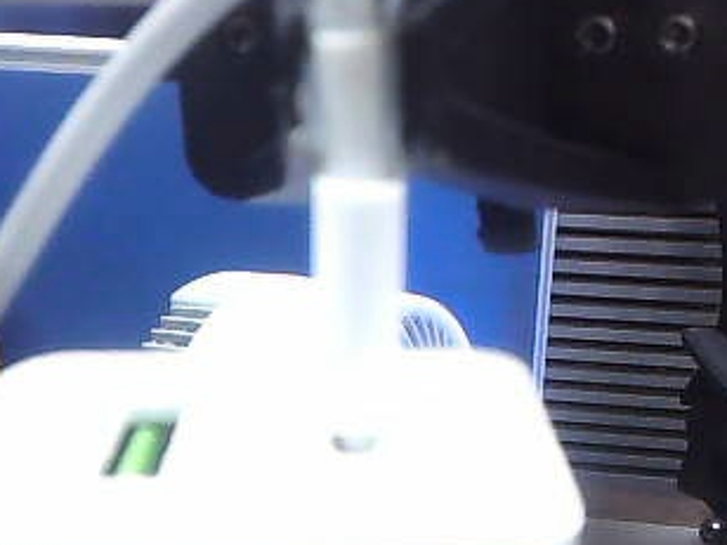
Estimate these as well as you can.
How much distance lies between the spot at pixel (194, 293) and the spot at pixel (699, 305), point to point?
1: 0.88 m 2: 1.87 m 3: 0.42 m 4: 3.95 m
2
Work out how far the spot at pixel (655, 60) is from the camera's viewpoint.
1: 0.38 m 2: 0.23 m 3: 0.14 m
3
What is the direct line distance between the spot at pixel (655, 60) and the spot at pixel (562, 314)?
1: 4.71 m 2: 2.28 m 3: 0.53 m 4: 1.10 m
2
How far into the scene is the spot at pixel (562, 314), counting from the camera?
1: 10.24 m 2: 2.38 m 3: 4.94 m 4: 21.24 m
2
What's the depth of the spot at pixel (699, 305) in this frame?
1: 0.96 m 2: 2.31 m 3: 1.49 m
2
